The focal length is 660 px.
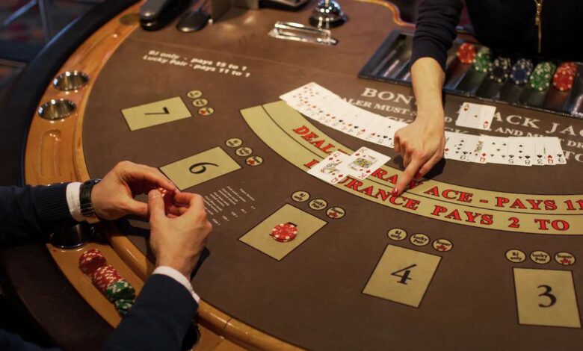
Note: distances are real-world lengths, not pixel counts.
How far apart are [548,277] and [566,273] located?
4 cm

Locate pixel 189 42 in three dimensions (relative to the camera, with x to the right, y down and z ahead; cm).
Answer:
(-34, -45, 223)

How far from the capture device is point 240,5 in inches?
97.6

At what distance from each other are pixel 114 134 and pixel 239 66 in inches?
20.4

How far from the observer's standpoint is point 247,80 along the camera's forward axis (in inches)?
79.0

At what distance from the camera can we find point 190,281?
4.15 ft

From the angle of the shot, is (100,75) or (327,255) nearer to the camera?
(327,255)

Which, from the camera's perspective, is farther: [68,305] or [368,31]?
[368,31]

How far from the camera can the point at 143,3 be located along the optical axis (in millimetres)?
2400

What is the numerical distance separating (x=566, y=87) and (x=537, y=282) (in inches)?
34.3

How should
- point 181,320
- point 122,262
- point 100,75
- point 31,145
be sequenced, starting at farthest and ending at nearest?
point 100,75, point 31,145, point 122,262, point 181,320

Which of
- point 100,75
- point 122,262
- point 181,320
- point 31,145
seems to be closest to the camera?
point 181,320

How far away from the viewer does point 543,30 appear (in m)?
2.10

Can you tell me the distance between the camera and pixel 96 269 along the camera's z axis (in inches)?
53.0

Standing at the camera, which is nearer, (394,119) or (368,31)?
(394,119)

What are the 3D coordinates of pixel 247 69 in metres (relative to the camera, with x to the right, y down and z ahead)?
(-0.14, -0.33, 2.07)

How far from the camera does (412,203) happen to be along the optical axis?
1.49 m

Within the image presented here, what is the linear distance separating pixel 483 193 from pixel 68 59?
1368mm

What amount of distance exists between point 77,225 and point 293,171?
51 centimetres

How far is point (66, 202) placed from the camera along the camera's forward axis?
144 cm

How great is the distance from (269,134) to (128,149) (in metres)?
0.36

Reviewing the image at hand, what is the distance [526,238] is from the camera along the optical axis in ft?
4.52

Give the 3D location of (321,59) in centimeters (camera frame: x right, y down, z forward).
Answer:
(10, -37, 213)
